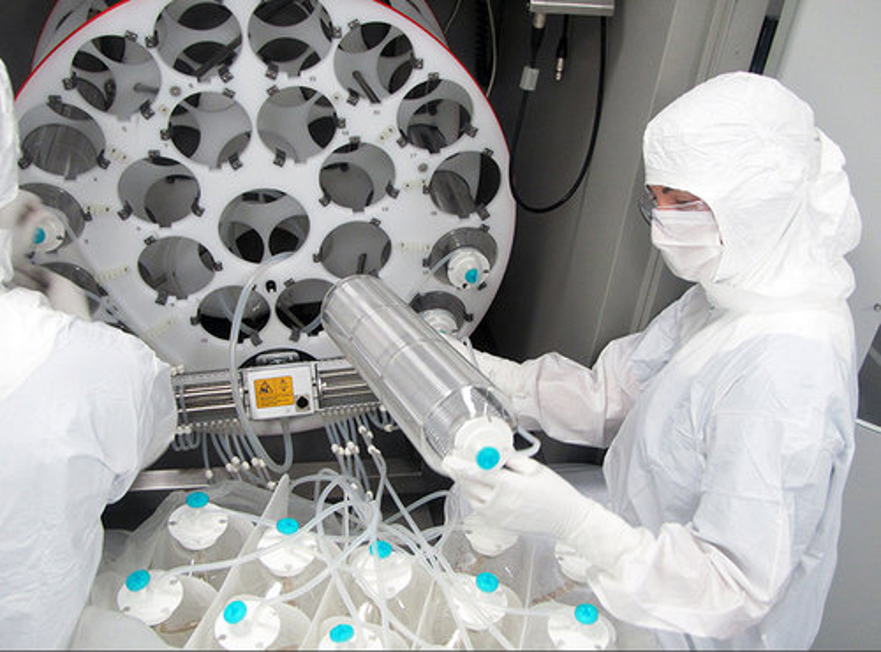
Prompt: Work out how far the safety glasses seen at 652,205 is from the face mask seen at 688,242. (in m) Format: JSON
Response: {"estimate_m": 0.08}

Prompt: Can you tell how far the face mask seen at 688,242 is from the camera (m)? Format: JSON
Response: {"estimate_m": 1.36}

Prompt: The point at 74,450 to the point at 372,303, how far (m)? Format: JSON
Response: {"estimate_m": 0.46}

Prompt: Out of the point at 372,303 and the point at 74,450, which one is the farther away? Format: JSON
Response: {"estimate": "point at 372,303"}

